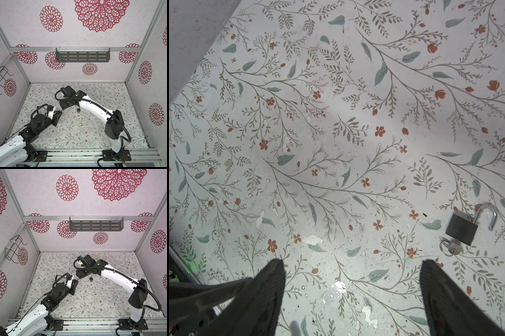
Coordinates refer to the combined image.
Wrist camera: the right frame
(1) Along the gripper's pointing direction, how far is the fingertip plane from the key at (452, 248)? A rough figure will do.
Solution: 12 cm.
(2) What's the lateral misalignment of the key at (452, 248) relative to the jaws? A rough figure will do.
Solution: Right: 14 cm.
